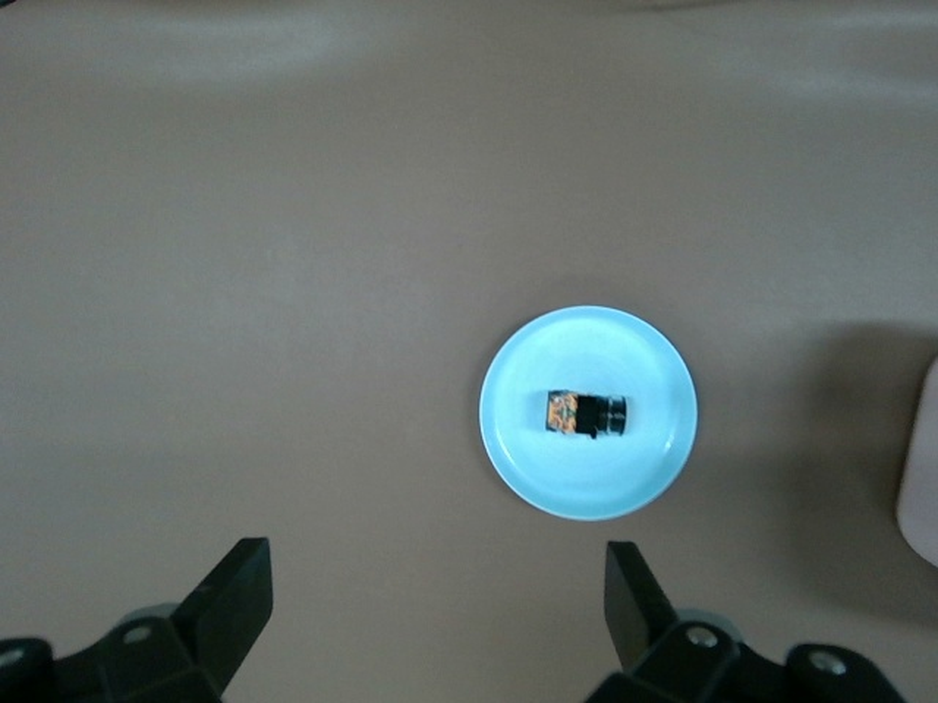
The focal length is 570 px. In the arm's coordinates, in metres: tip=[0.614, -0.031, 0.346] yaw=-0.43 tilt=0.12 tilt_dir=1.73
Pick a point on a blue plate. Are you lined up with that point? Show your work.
Blue plate: pixel (584, 350)
Going straight down, the gripper lands at: (488, 432)
Error right in the picture ≈ 0.085 m
Error up in the picture ≈ 0.070 m
Picture right, in the arm's axes = (cos(yaw), sin(yaw)) = (cos(-0.43), sin(-0.43)) = (0.909, -0.417)
Picture up, in the arm's axes = (-sin(yaw), cos(yaw)) = (0.417, 0.909)
Move = error right × picture right + error up × picture up = 0.085 × (0.909, -0.417) + 0.070 × (0.417, 0.909) = (0.106, 0.028) m
New position = tip + move = (0.614, -0.031) + (0.106, 0.028) = (0.720, -0.003) m
Distance to move = √(0.106² + 0.028²) = 0.110 m
Lined up (within 0.02 m)? 0.110 ≥ 0.02, so no
